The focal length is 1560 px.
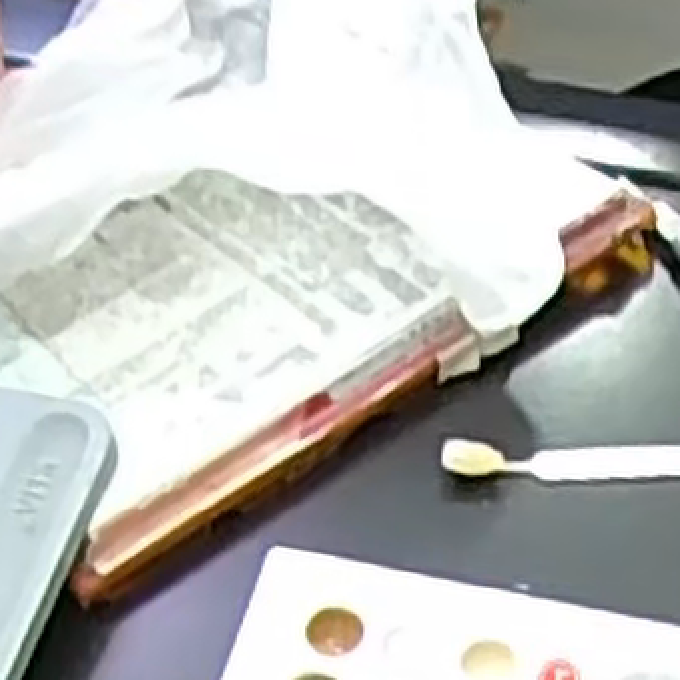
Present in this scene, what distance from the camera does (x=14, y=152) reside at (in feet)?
1.046

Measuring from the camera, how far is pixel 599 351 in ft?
1.061

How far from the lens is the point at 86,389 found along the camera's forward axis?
0.301 metres

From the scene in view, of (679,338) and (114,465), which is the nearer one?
(114,465)

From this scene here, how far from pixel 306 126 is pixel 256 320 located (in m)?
0.060

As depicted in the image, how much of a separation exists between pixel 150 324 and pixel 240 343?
1.9cm

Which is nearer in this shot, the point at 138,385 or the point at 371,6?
the point at 138,385

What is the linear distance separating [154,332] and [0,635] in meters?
0.075

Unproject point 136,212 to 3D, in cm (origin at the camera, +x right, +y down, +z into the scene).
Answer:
(-4.4, -2.7, 33.7)

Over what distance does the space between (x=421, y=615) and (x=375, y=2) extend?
0.156 metres

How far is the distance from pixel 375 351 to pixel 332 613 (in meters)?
0.063

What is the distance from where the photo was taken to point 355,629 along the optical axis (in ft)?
0.866

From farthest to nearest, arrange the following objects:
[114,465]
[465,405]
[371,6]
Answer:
[371,6] → [465,405] → [114,465]

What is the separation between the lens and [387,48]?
1.158 ft

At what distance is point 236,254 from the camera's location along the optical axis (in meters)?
0.330

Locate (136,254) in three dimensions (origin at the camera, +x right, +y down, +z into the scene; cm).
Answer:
(-4.3, -1.8, 33.0)

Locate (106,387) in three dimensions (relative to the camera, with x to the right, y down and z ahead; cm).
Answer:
(-4.5, 0.9, 30.2)

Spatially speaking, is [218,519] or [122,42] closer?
[218,519]

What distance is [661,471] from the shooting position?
30.2 centimetres

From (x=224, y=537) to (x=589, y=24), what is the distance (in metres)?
0.194

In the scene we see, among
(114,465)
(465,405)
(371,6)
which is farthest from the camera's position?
(371,6)

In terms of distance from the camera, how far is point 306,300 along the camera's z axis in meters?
0.320

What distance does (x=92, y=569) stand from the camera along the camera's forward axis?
0.913 ft
